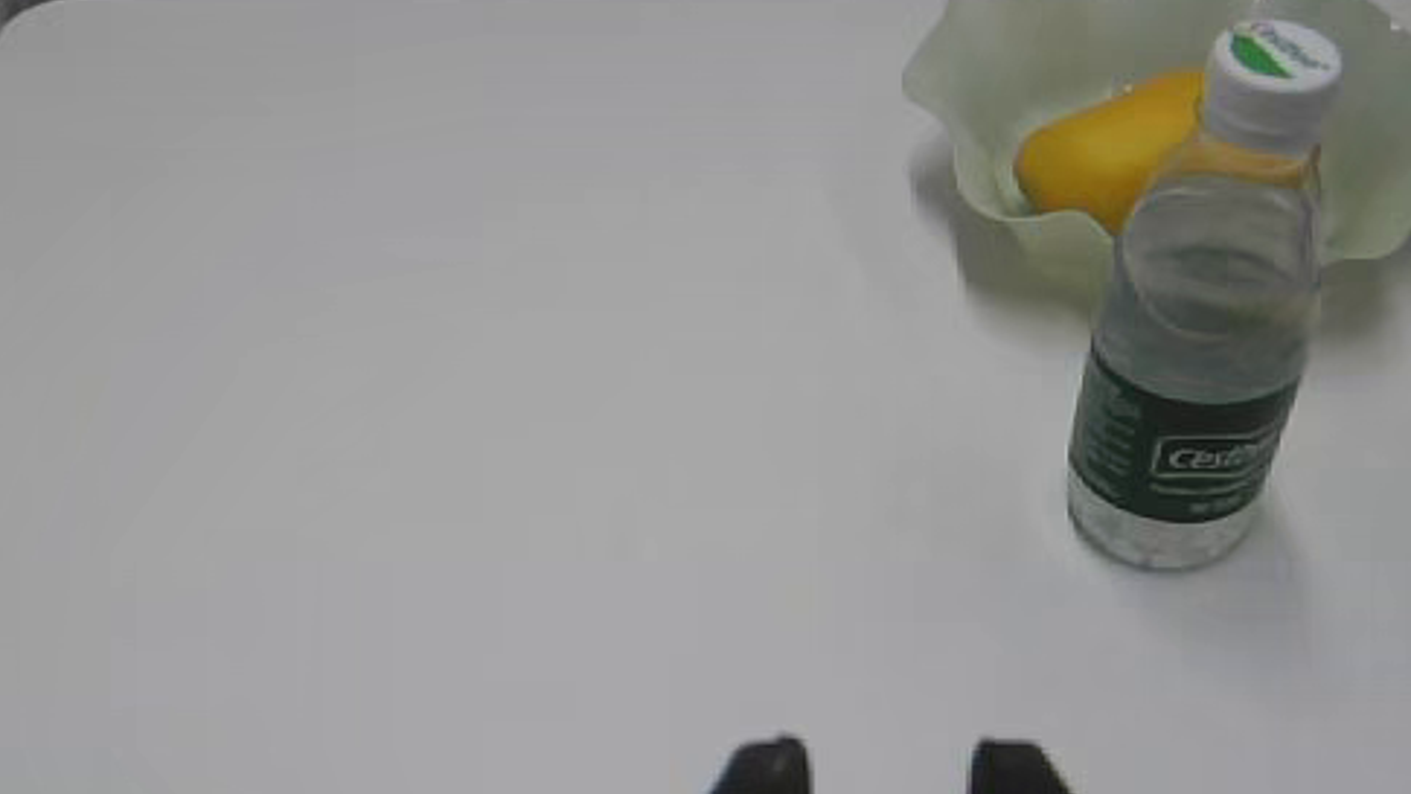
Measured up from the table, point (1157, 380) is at 3.2 inches.
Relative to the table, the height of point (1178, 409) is 2.9 inches.
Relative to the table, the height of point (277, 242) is 0.0 inches.
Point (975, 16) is 1.9 inches above the table.
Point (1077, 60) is 0.8 inches above the table.
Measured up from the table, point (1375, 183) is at 1.0 inches.
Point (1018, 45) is 1.3 inches above the table.
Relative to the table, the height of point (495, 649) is 0.0 inches.
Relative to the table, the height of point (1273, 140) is 6.0 inches.
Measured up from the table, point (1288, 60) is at 6.7 inches.
